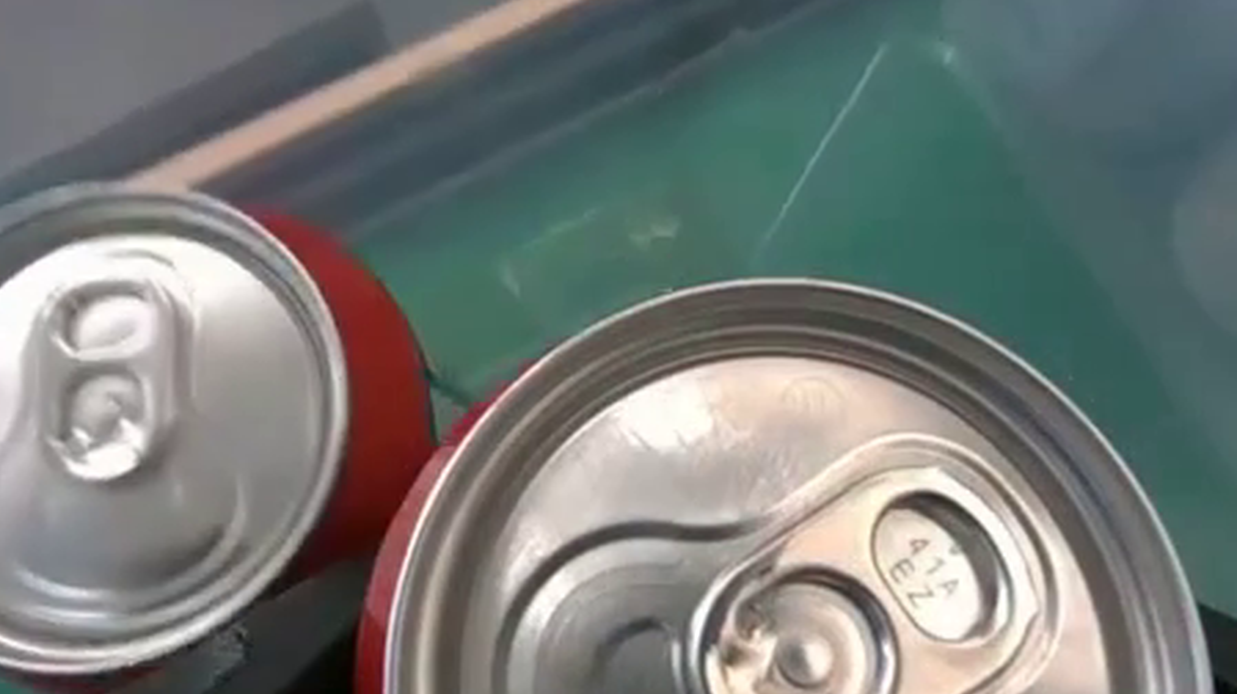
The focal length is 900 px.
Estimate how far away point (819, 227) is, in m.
0.235
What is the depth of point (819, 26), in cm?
24.8
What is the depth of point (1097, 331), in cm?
22.6
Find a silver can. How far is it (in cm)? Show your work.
Pixel: (797, 654)
Edges: (400, 585), (1182, 581)
Apparent size = √((1182 − 400)² + (585 − 581)²) = 782 px
Real size ≈ 5.8 cm
Depth = focal length × real size ÷ apparent size = 900 × 5.8 ÷ 782 = 6.7 cm
